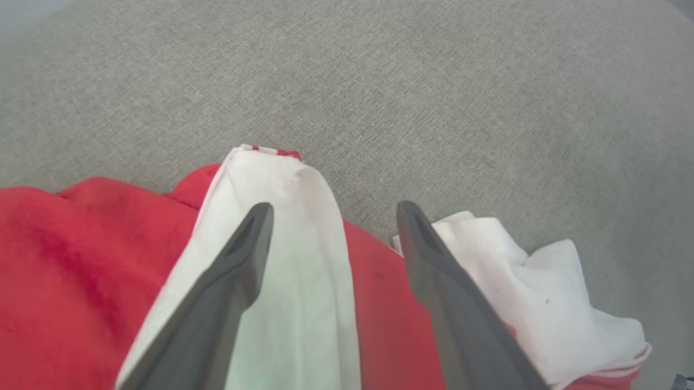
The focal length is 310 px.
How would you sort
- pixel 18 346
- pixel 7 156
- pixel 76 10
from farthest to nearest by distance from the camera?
pixel 76 10
pixel 7 156
pixel 18 346

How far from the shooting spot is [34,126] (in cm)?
17.3

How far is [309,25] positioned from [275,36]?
0.083ft

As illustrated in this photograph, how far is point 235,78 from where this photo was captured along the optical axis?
0.192 metres

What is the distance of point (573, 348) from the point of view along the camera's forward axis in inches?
5.30

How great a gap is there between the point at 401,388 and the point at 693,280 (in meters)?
0.225

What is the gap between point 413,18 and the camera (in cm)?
22.5

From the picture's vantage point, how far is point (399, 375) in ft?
0.394

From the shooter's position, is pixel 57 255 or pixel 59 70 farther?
pixel 59 70

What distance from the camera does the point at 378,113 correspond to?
19.3 centimetres

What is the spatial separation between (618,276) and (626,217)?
0.041 meters

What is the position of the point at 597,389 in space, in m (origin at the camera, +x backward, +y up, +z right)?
(-0.150, -0.098, 0.126)

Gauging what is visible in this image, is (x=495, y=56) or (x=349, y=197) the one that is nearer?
(x=349, y=197)

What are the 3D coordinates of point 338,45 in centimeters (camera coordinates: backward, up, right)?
(-20.9, 10.2, -0.6)

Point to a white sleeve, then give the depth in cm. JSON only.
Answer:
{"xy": [298, 276], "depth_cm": 11.9}

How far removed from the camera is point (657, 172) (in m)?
0.214

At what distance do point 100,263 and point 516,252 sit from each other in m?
0.176

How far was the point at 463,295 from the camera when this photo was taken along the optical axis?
7.0 centimetres
